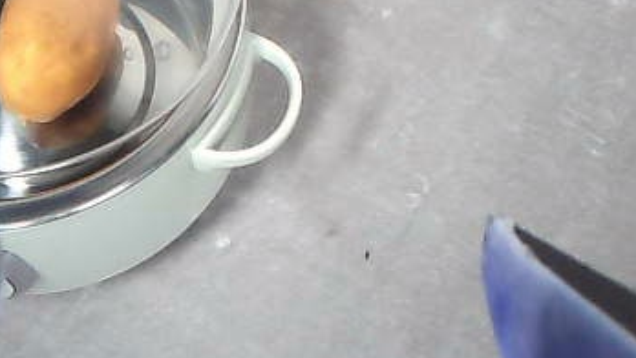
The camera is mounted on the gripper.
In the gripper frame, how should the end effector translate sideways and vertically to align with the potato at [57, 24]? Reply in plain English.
You'd move 0.097 m to the left and 0.057 m down.
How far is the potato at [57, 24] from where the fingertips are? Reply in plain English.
About 0.314 m straight-line.
